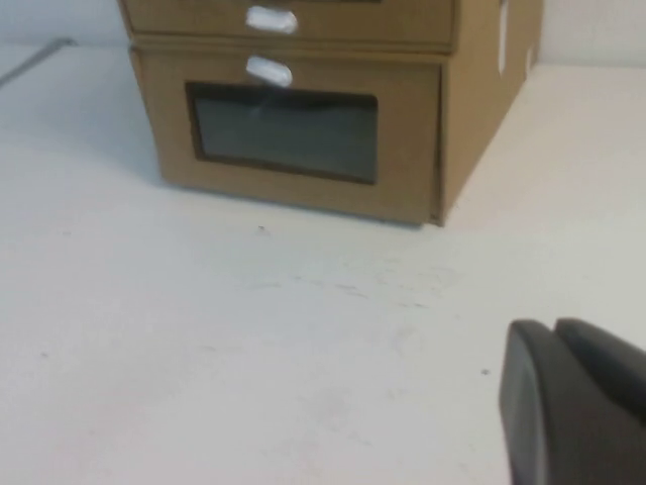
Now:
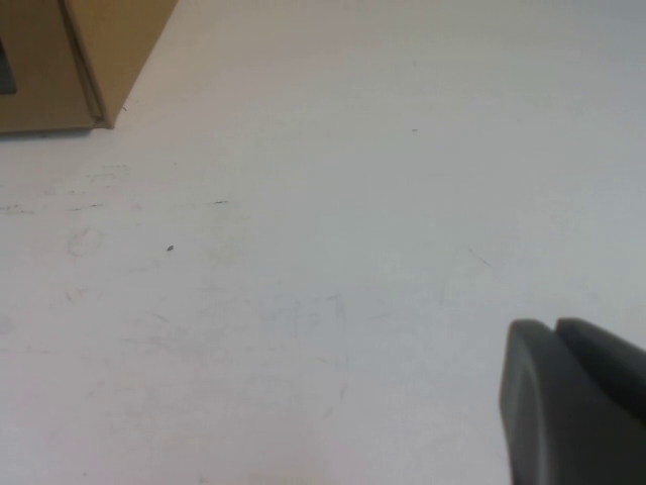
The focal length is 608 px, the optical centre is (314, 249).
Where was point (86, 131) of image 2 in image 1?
[418, 225]
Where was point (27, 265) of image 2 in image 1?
[359, 350]
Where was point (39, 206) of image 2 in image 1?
[373, 293]
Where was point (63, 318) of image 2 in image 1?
[384, 415]
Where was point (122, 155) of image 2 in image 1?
[448, 257]
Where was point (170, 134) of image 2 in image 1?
[495, 245]
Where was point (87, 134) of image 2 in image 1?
[419, 228]
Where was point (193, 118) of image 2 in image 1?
[519, 232]
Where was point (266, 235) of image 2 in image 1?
hidden
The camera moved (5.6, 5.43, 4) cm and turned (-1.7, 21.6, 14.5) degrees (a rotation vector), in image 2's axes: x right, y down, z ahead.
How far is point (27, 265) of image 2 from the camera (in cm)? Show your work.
In image 1: (359, 350)
Lens distortion: small
Corrected for the turn = (359, 350) rotated by (1.7, -21.6, -14.5) degrees = (150, 350)
Disparity in x = 150 - 27 = 123 px
Pixels from centre = 150 - 314 = -164 px
Depth = (focal length * move right - pixels from centre * move ahead) / disparity = (608 * 5.6 - (-164) * 4) / 123 = (3404.8 - (-656)) / 123 = 4060.8 / 123 = 33.0 cm
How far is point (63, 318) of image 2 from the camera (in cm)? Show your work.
In image 1: (384, 415)
Lens distortion: small
Corrected for the turn = (384, 415) rotated by (1.7, -21.6, -14.5) degrees = (192, 405)
Disparity in x = 192 - 63 = 129 px
Pixels from centre = 192 - 314 = -122 px
Depth = (focal length * move right - pixels from centre * move ahead) / disparity = (608 * 5.6 - (-122) * 4) / 129 = (3404.8 - (-488)) / 129 = 3892.8 / 129 = 30.2 cm
